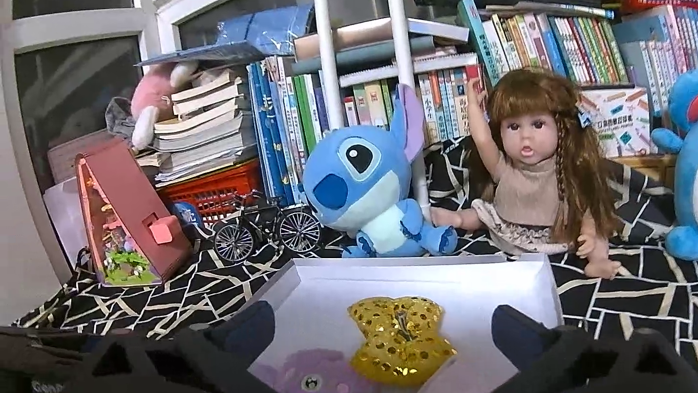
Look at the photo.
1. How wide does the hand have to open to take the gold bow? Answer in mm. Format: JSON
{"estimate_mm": 66}
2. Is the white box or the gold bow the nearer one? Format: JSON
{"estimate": "gold bow"}
